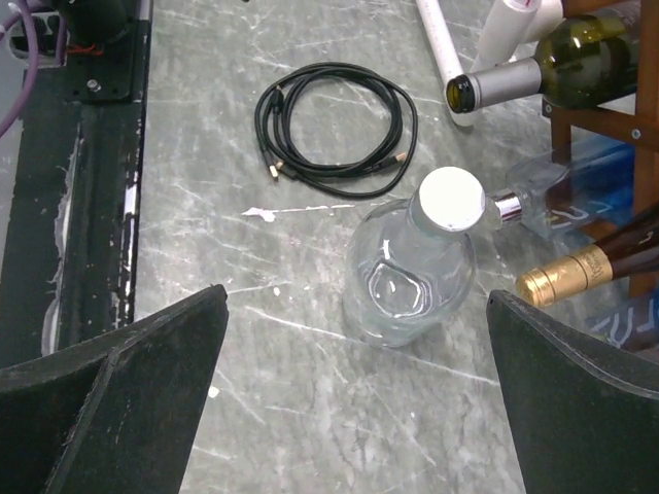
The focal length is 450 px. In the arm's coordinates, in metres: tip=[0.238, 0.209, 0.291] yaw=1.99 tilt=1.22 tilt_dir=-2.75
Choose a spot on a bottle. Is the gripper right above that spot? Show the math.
Bottle: at (410, 259)
Spot straight below the gripper: (343, 369)
Error right in the image ~ 0.038 m
Error up in the image ~ 0.052 m
Image right, in the arm's axes = (cos(yaw), sin(yaw)) = (cos(1.99), sin(1.99)) = (-0.407, 0.913)
Image up, in the arm's axes = (-sin(yaw), cos(yaw)) = (-0.913, -0.407)
Move = error right * image right + error up * image up = 0.038 * (-0.407, 0.913) + 0.052 * (-0.913, -0.407) = (-0.063, 0.014) m
New position = tip + move = (0.238, 0.209) + (-0.063, 0.014) = (0.175, 0.223) m
Length of the move = sqrt((-0.063)**2 + 0.014**2) = 0.065 m
Lined up (within 0.02 m)? 0.065 >= 0.02, so no
